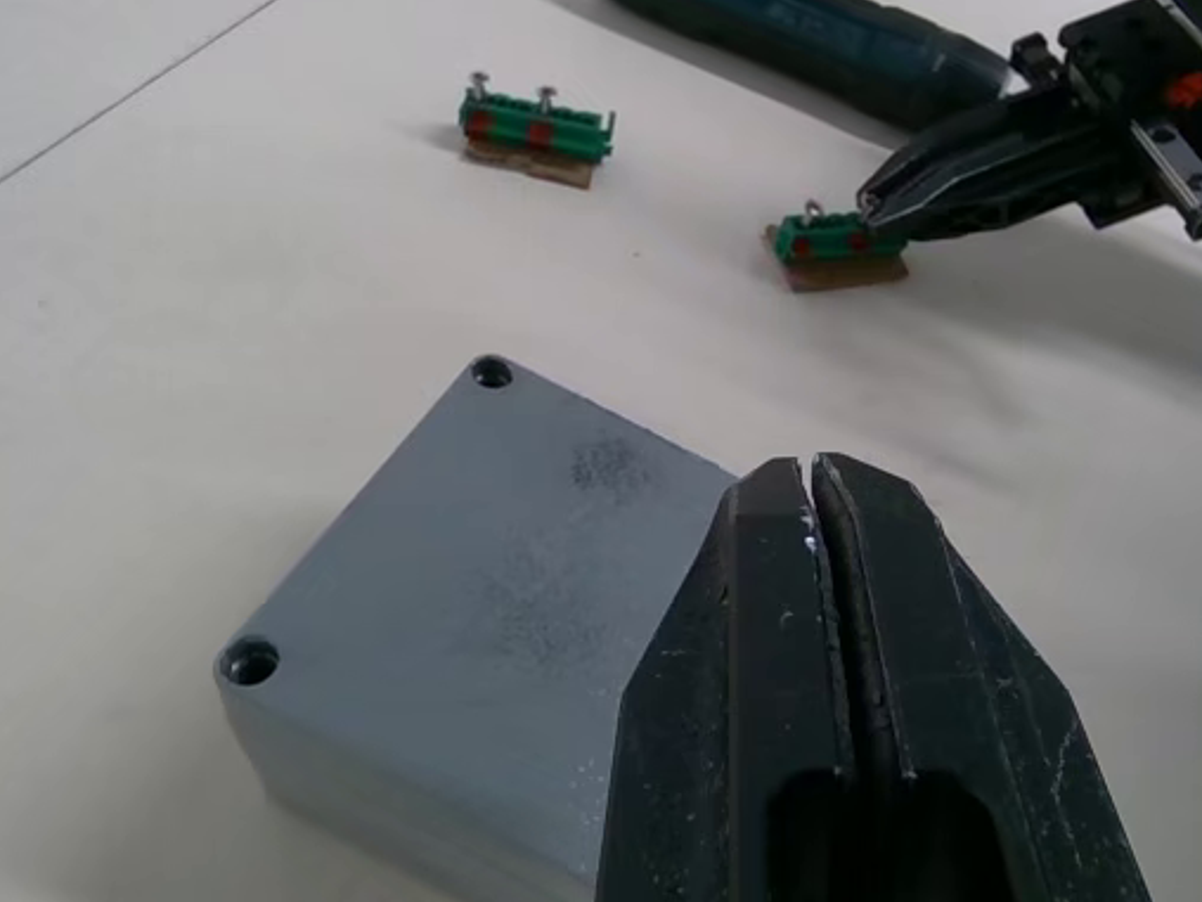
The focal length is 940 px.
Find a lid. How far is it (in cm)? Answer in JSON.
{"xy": [495, 583], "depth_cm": 15.7}
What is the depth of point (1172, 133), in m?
0.271
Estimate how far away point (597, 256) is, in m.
0.292
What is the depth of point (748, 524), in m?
0.076
